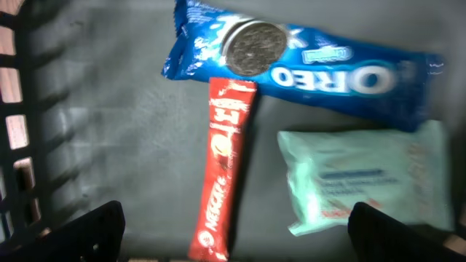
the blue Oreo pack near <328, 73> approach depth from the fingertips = 0.099 metres
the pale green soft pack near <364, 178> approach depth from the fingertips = 0.074 metres
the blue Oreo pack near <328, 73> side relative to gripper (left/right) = right
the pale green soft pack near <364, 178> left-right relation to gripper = right
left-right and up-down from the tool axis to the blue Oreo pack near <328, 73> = 0.068 metres right, then 0.035 metres up
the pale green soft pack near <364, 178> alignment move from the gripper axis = 0.099 metres right, then 0.038 metres down
